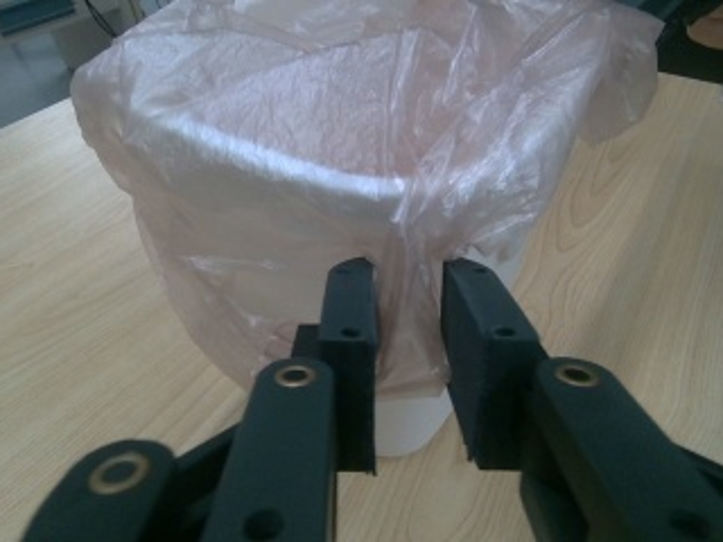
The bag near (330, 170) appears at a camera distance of 10 centimetres.
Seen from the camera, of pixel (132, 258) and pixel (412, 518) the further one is pixel (132, 258).
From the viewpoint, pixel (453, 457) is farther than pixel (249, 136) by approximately 11 centimetres.
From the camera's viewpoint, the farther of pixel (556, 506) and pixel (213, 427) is pixel (213, 427).
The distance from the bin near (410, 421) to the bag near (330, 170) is 14 centimetres.
